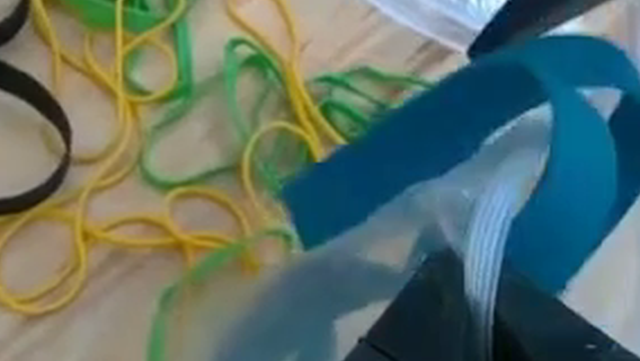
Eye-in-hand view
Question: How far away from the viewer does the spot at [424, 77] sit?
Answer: That's 13 inches.

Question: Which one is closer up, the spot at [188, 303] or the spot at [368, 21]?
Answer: the spot at [188, 303]

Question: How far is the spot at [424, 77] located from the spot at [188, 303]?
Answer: It comes to 6 inches.

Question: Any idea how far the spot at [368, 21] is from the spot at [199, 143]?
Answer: Straight line: 4 inches.

